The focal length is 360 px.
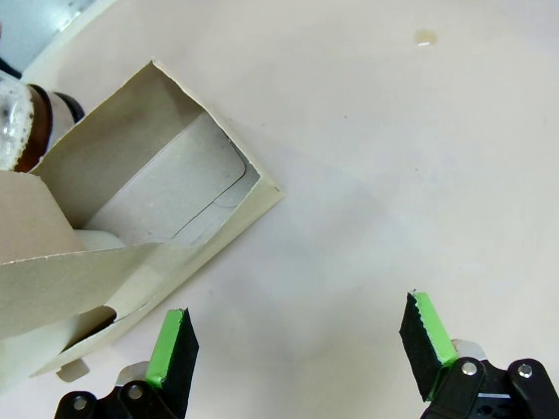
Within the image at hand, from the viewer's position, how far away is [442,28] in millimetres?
237

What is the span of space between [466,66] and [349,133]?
4.19 inches

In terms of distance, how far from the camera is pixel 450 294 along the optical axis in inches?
8.72

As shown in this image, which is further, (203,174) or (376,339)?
(203,174)

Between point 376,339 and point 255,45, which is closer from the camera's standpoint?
point 376,339

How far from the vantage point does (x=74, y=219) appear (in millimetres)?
242

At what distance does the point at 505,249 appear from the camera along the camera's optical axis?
21.8 cm

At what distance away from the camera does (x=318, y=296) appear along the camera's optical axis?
0.234 m

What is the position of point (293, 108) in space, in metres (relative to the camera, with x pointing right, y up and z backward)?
(0.009, 0.071, -0.247)

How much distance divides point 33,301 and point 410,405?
0.777 ft

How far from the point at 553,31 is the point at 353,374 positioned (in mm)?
325

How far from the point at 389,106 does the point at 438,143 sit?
0.043 m

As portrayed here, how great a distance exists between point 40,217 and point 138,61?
177 millimetres

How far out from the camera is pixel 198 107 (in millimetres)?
246

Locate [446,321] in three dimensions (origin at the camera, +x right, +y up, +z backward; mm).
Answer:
(113, -75, -220)

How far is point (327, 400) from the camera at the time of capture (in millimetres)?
227

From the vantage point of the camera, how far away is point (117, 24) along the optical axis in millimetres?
276

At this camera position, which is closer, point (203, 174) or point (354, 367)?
point (354, 367)

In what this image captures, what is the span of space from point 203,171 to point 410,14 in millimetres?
198

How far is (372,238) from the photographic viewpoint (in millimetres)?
233

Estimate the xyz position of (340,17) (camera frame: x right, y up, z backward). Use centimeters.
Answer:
(4.6, 14.6, -24.9)
